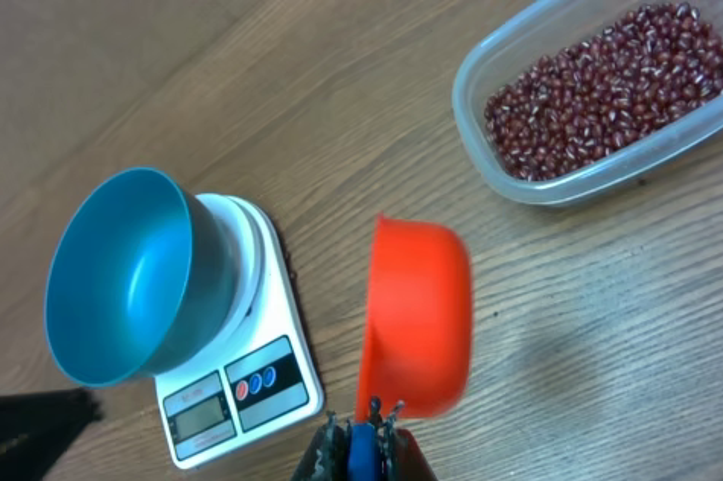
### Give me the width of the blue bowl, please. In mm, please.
165

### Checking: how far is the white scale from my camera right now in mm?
389

